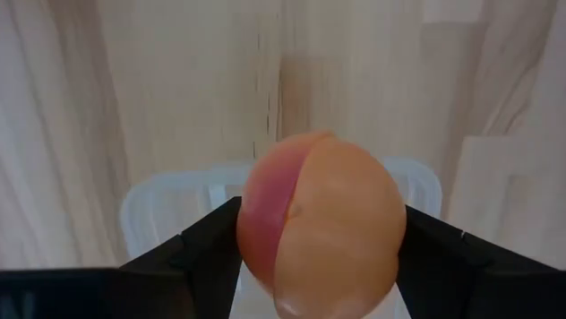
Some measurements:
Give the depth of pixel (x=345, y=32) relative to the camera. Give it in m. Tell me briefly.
About 0.189 m.
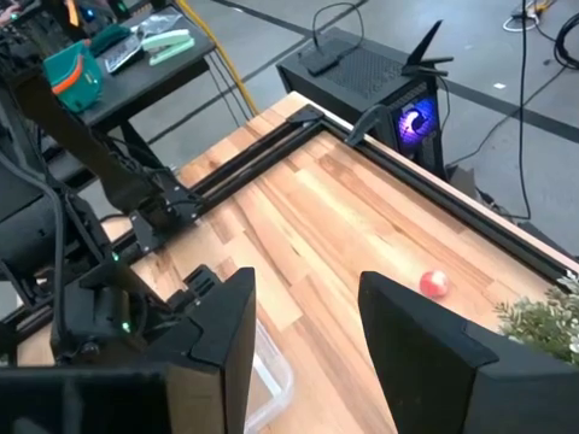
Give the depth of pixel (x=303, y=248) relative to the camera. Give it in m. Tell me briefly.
About 0.626 m.
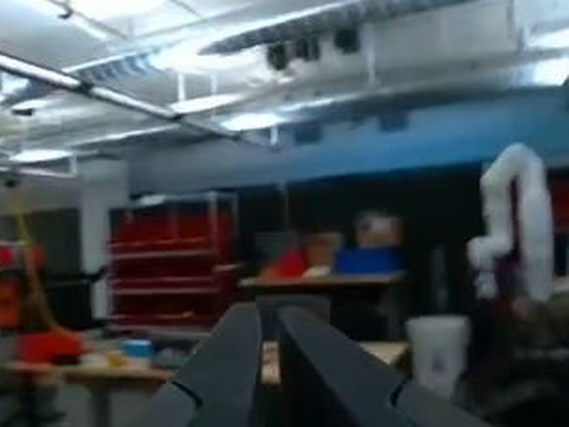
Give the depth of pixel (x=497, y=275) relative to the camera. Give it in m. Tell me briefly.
About 2.643 m.
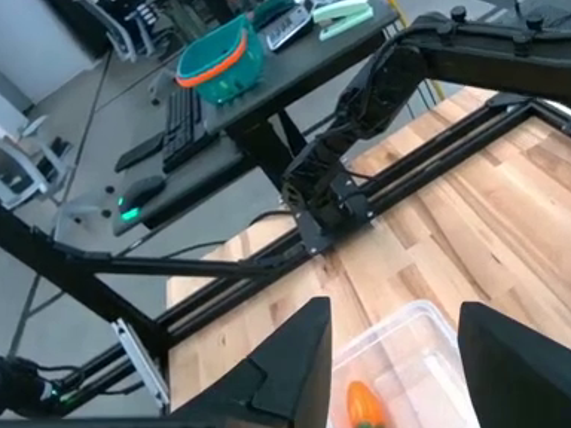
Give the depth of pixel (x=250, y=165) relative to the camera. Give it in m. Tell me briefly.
About 1.103 m.
